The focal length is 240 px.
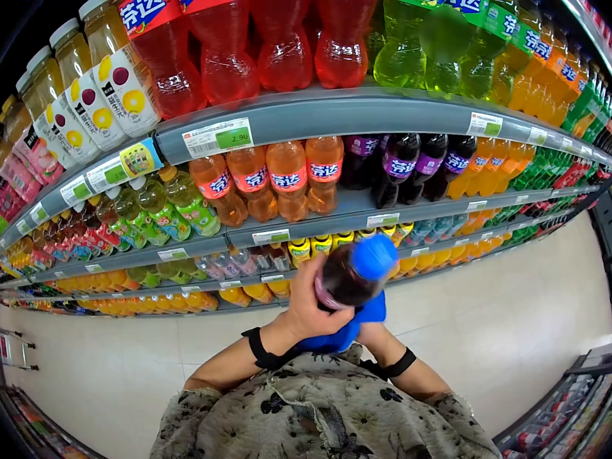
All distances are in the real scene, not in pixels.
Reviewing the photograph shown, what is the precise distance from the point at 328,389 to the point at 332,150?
0.341 metres

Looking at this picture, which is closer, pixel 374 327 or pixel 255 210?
pixel 374 327

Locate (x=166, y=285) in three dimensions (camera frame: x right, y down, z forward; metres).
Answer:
(-0.567, 0.222, 0.810)

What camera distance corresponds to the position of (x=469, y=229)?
2.600 ft

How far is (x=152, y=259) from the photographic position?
51.6cm

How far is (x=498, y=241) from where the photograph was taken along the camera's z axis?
0.996m

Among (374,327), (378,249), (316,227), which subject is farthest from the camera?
(316,227)

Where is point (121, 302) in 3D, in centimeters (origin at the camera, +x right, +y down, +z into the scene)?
(-96.9, 37.4, 90.6)

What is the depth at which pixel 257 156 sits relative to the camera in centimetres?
35.2

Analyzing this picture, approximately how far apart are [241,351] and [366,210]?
0.389m

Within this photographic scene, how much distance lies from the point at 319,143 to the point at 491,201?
0.569 meters

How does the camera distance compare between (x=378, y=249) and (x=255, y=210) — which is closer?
(x=378, y=249)

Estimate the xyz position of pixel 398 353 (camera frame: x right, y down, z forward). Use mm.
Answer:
(156, 210, 335)

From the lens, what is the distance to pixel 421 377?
30.9 cm

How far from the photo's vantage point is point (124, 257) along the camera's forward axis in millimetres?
521

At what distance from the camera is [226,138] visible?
24.7 centimetres

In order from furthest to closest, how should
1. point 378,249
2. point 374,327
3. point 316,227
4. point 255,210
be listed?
point 316,227 → point 255,210 → point 374,327 → point 378,249

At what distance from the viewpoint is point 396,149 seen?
0.362 meters

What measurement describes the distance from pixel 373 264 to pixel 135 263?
66.3 centimetres

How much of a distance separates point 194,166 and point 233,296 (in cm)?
76.2

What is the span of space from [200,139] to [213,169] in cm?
11.0

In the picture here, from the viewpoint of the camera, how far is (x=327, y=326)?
11.64 inches

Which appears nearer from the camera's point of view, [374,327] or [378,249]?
[378,249]
